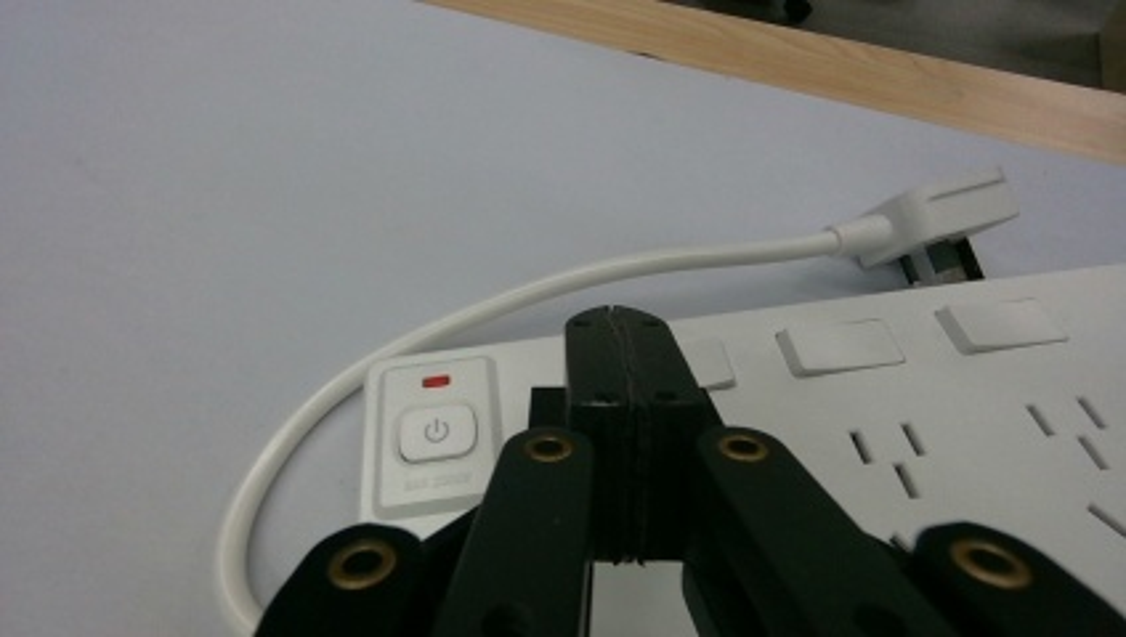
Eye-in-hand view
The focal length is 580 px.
Q: Should I advise someone starting from the power strip at [941, 396] to search to the left in the image for the power button at [436, 428]?
A: yes
Q: In a mirror-image copy of this picture, where would the power strip at [941, 396] be relative to the power button at [436, 428]: right or left?
A: left
